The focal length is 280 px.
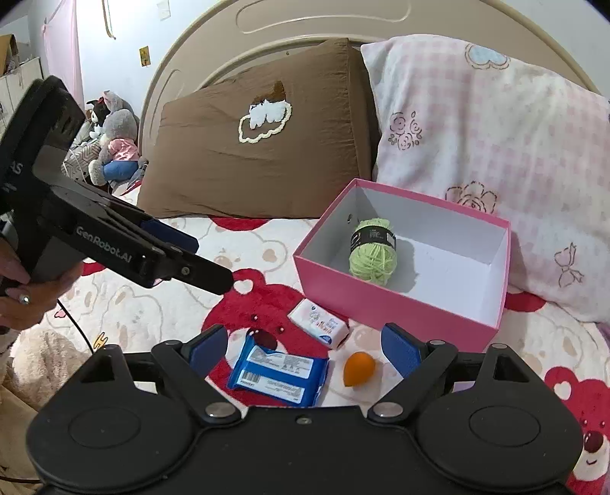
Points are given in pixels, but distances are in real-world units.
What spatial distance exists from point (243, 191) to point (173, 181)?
20.9 cm

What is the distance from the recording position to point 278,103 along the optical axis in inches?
19.49

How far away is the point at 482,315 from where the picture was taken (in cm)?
37.1

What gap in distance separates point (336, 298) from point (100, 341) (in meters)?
0.46

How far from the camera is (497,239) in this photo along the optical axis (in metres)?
0.39

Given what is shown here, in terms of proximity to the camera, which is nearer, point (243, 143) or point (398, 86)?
point (398, 86)

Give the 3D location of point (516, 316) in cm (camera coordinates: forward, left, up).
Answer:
(36.4, -34.9, -8.7)

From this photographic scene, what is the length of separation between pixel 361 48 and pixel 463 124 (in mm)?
239

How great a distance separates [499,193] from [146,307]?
0.67 metres

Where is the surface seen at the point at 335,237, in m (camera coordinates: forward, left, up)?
(0.488, -0.055, 0.047)

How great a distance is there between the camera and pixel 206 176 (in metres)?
0.61

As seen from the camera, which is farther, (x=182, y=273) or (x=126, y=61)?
(x=126, y=61)

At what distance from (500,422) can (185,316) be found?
504 millimetres

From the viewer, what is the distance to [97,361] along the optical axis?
0.233 ft

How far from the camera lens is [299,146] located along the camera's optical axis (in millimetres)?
506

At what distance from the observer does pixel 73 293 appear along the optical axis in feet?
1.77

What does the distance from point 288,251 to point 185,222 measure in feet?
1.00

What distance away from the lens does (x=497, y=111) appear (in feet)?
1.03

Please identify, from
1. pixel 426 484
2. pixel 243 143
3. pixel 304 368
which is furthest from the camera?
pixel 243 143

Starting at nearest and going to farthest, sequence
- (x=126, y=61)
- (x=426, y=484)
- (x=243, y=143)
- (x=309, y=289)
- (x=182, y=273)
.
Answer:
(x=426, y=484)
(x=182, y=273)
(x=309, y=289)
(x=243, y=143)
(x=126, y=61)

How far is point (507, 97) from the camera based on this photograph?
291 millimetres

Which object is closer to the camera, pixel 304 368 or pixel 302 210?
pixel 304 368

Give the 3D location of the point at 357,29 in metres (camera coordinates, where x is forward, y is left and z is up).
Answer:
(0.403, -0.104, 0.452)
